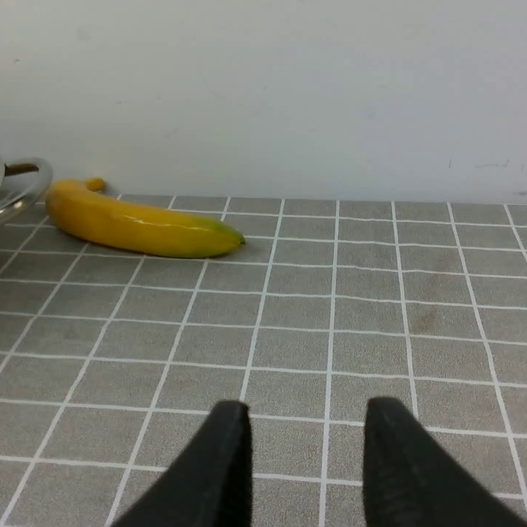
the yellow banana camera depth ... 471 mm
